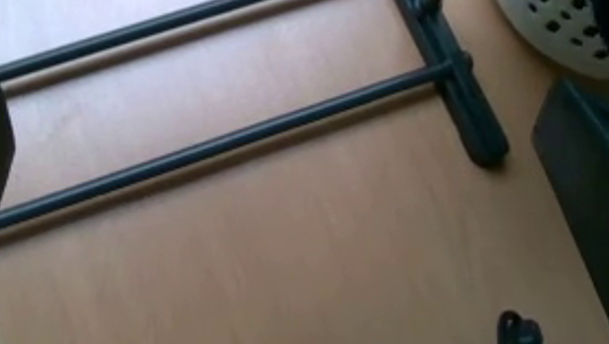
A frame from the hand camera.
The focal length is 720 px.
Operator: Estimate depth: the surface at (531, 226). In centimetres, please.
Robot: 89.1 cm
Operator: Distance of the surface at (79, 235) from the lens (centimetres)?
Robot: 80.1 cm
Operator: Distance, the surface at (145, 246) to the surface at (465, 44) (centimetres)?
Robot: 49.5 cm
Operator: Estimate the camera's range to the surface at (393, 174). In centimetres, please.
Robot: 88.5 cm
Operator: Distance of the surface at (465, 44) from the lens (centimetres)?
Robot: 96.7 cm
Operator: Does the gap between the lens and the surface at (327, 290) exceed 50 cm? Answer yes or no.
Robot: yes
